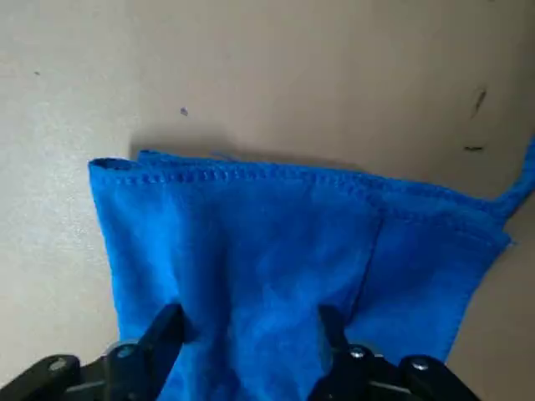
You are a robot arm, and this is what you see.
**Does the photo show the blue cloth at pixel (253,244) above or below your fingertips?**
above

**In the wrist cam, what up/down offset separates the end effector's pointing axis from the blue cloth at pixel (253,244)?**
up 38 millimetres

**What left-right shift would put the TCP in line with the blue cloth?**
right 2 millimetres

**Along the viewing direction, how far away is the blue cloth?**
140 millimetres

